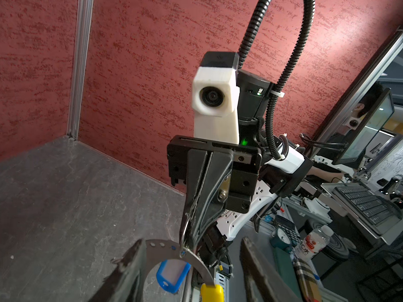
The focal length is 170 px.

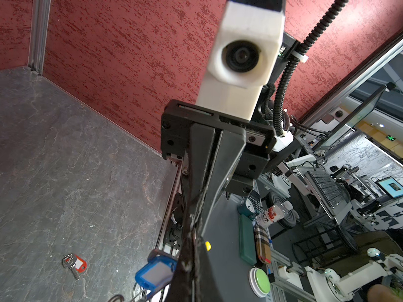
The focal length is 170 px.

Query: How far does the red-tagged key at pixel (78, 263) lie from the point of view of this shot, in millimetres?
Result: 378
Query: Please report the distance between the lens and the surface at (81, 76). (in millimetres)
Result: 693
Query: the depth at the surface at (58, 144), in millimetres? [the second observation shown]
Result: 516
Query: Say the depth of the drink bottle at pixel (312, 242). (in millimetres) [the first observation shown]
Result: 751
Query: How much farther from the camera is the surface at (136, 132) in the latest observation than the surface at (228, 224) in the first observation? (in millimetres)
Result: 306
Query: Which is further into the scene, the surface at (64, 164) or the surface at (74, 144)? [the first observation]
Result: surface at (74, 144)
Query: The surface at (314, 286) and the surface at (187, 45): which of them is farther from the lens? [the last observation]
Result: surface at (314, 286)
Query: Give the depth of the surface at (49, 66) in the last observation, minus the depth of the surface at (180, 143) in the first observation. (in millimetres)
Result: 496
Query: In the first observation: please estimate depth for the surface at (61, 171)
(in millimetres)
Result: 613
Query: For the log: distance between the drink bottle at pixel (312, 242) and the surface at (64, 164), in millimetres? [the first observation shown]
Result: 1068
